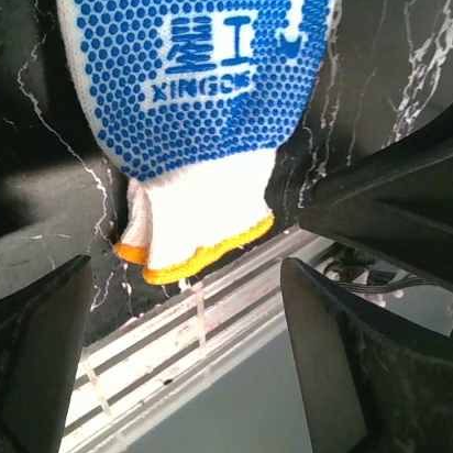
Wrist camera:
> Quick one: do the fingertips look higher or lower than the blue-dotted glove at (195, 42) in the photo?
lower
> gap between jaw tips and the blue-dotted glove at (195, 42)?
80 millimeters
